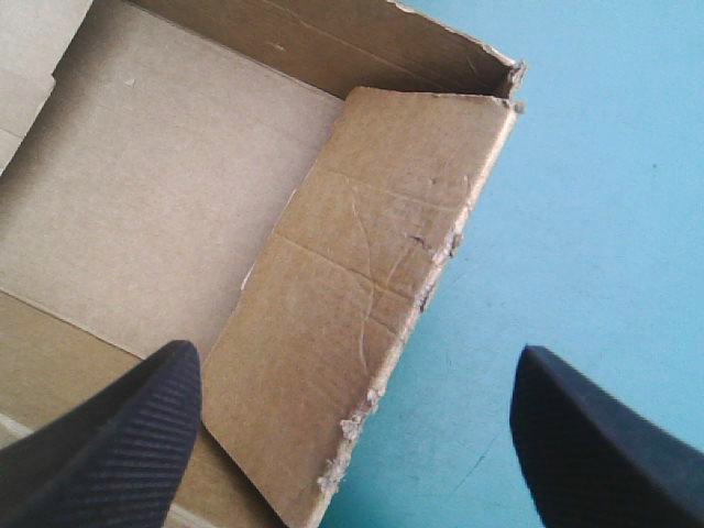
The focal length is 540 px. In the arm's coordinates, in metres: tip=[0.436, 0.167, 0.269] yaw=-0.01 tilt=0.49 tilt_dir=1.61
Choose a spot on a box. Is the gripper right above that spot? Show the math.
Box: pixel (245, 178)
Going straight down, the gripper lands at: (359, 336)
Error right in the picture ≈ -0.067 m
Error up in the picture ≈ 0.087 m
Picture right, in the arm's axes = (cos(yaw), sin(yaw)) = (cos(-0.01), sin(-0.01)) = (1.000, -0.010)
Picture up, in the arm's axes = (-sin(yaw), cos(yaw)) = (0.010, 1.000)
Move = error right × picture right + error up × picture up = -0.067 × (1.000, -0.010) + 0.087 × (0.010, 1.000) = (-0.066, 0.088) m
New position = tip + move = (0.436, 0.167) + (-0.066, 0.088) = (0.370, 0.255) m
Length of the move = √((-0.066)² + 0.088²) = 0.110 m
Lined up (within 0.02 m)? 0.110 ≥ 0.02, so no
